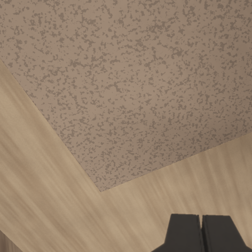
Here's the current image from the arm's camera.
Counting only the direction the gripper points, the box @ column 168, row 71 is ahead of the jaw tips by 0.096 meters.
